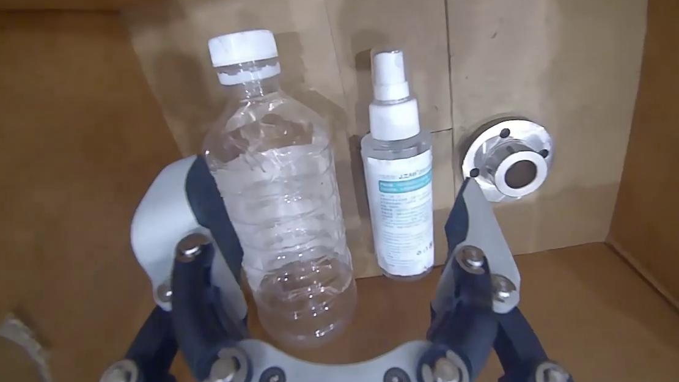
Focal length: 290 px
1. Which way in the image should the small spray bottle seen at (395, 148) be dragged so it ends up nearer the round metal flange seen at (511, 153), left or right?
right
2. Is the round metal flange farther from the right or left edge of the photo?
left
